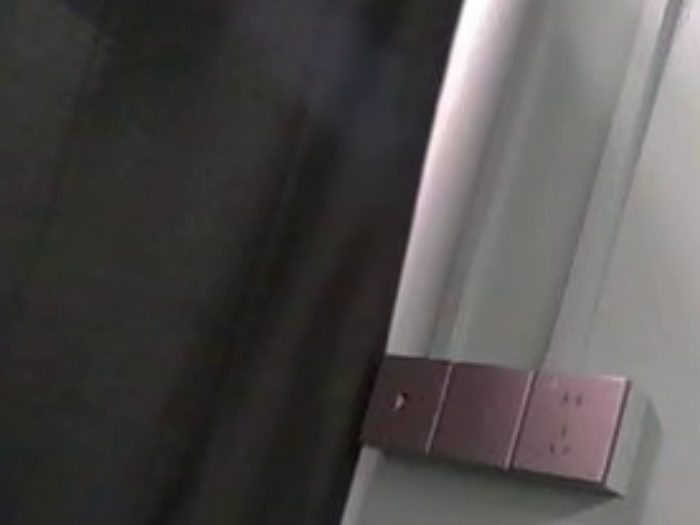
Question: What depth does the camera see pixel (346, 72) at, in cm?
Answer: Approximately 93.6 cm.

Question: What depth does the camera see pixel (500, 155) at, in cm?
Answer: Approximately 95.1 cm.

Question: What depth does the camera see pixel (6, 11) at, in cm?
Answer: Approximately 80.2 cm.

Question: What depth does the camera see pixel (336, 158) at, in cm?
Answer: Approximately 92.3 cm.

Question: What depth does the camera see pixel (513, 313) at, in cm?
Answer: Approximately 87.3 cm.

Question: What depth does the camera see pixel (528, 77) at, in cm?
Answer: Approximately 96.5 cm.

